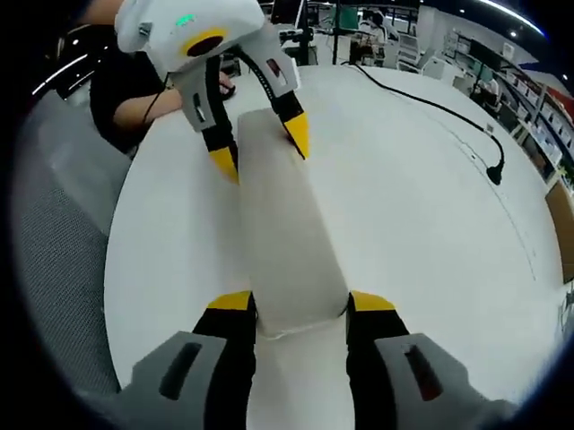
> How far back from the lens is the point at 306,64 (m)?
0.607 meters
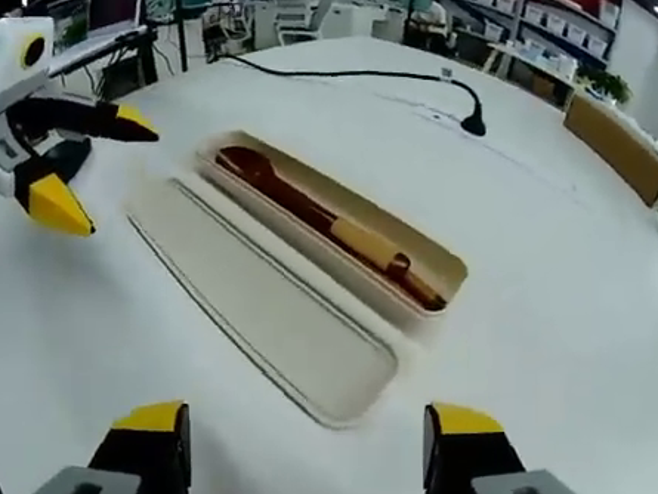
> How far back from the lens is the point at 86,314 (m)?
0.156 meters
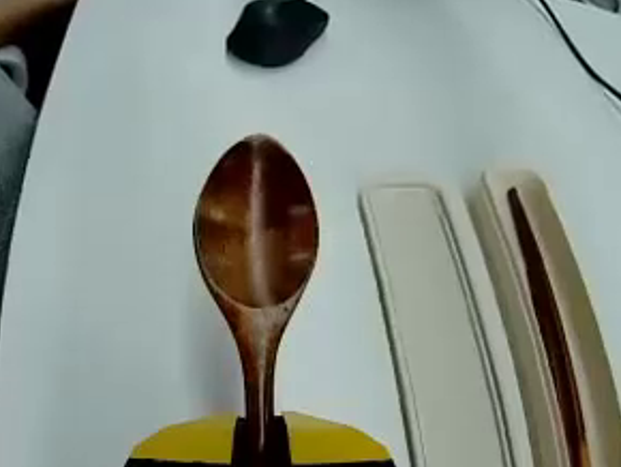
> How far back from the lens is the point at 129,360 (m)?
0.196 meters
